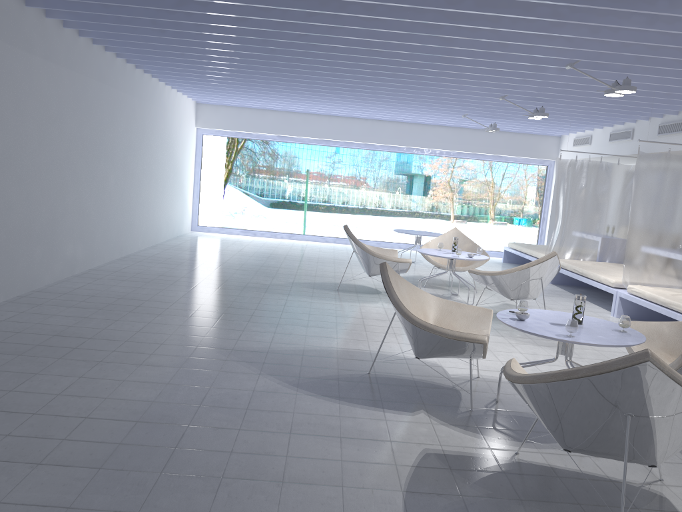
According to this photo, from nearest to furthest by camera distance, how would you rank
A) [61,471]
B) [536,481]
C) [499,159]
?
[61,471], [536,481], [499,159]

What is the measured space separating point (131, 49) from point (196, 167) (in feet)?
16.0

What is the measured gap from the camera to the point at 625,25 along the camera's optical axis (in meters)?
4.00

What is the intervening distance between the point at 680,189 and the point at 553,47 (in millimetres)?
2672

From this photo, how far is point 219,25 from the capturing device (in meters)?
4.97

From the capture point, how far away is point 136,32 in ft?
18.5

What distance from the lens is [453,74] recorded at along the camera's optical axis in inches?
252

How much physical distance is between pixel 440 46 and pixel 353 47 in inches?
31.8

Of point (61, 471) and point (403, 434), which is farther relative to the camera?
point (403, 434)

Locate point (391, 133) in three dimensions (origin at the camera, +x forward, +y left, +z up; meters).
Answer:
(11.33, -0.98, 2.36)

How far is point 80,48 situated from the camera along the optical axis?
6.03 meters

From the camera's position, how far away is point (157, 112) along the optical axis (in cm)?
879

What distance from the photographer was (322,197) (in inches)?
521

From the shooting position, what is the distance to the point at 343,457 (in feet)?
8.92

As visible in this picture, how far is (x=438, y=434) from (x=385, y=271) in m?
1.11

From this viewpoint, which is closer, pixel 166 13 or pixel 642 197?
pixel 166 13

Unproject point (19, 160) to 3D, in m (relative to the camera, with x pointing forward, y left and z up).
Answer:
(5.03, 2.74, 0.81)

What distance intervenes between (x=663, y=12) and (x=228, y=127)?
8.71 m

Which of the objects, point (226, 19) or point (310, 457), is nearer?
point (310, 457)

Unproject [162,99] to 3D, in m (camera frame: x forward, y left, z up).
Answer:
(8.96, 2.71, 2.38)

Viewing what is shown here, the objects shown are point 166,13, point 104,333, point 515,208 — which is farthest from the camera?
point 515,208

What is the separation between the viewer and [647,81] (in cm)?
577

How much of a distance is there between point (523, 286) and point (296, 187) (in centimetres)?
805
